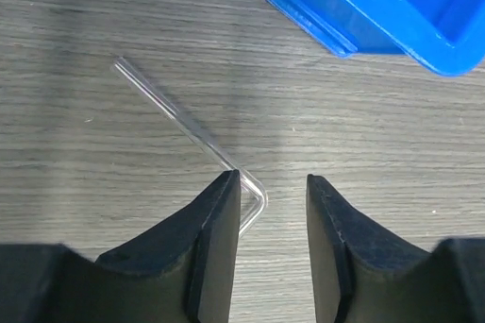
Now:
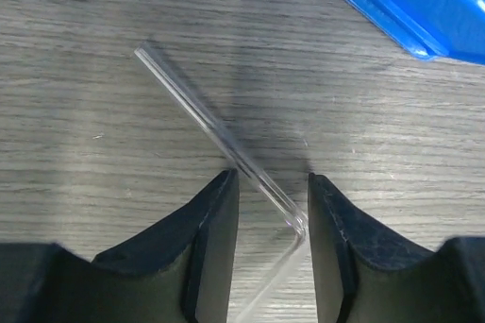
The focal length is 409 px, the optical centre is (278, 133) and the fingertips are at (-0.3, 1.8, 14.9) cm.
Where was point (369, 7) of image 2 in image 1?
[300, 18]
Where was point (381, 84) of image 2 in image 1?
[312, 77]
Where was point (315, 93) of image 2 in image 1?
[262, 84]
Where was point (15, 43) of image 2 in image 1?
[22, 45]
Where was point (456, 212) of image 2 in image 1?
[375, 178]
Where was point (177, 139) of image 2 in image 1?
[154, 121]
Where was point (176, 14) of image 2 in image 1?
[153, 23]
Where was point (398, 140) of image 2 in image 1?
[328, 120]
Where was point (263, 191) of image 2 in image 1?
[221, 163]
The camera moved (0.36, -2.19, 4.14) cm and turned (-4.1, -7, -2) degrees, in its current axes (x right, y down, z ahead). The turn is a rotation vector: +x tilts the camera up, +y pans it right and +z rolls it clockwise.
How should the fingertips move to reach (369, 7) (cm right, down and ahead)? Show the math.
Same point in image 1: (300, 18)
Lens distortion: small, but the point shifts too little to triangulate reliably
Depth ≈ 13.6 cm
Right of the camera = (x − centre x) × depth ÷ focal length = (369 − 278) × 13.6 ÷ 409 = 3.0 cm
Down from the camera = (y − centre y) × depth ÷ focal length = (7 − 133) × 13.6 ÷ 409 = -4.2 cm
Offset = (right, down, depth) − fingertips = (3.0, -4.2, 13.6) − (-0.3, 1.8, 14.9) = (3.3, -6.0, -1.3) cm
Between the fingers? no
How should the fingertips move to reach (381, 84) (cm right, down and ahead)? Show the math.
Same point in image 1: (312, 77)
Lens distortion: small
Without the rotation = (312, 77) rotated by (4.1, 7, 2) degrees = (366, 48)
Shift in y = 48 − 84 = -36 px
Pixels from centre = 48 − 133 = -85 px
Depth = (focal length × move down − pixels from centre × move ahead) ÷ shift = (409 × (-2.19) − (-85) × 4.14) ÷ (-36) = (-895.71 − (-351.9)) ÷ (-36) = -543.81 ÷ (-36) = 15.1 cm
Right of the camera = (x − centre x) × depth ÷ focal length = (381 − 278) × 15.1 ÷ 409 = 3.8 cm
Down from the camera = (y − centre y) × depth ÷ focal length = (84 − 133) × 15.1 ÷ 409 = -1.8 cm
Offset = (right, down, depth) − fingertips = (3.8, -1.8, 15.1) − (-0.3, 1.8, 14.9) = (4.1, -3.6, 0.2) cm
Between the fingers? no
